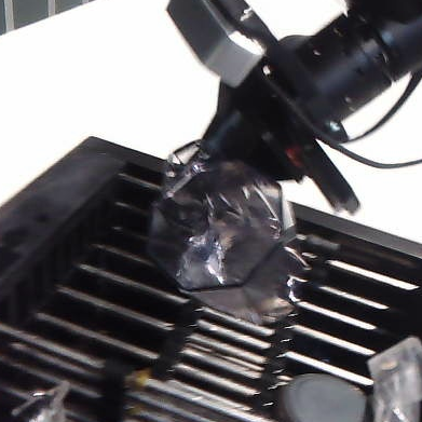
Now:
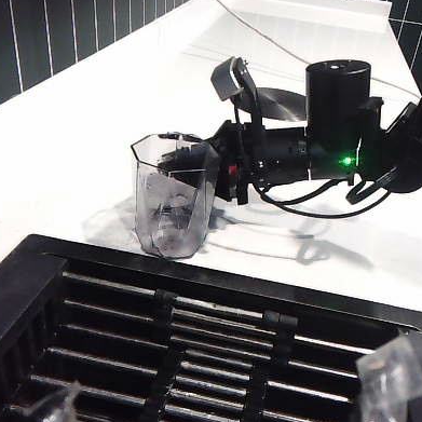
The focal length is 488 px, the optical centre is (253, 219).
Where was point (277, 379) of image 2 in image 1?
[311, 300]
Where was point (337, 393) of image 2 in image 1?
[365, 320]
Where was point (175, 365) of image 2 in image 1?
hidden
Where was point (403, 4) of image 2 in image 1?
out of view
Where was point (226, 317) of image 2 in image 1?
hidden
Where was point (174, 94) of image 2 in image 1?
hidden
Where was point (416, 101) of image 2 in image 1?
out of view
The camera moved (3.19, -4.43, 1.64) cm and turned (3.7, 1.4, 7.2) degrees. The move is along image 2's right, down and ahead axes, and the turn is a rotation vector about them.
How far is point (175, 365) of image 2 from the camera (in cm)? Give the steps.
In image 1: hidden, so can't triangulate
Estimated depth ≈ 44.4 cm
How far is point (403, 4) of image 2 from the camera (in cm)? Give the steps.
In image 1: out of view, so can't triangulate
Estimated depth ≈ 171.8 cm
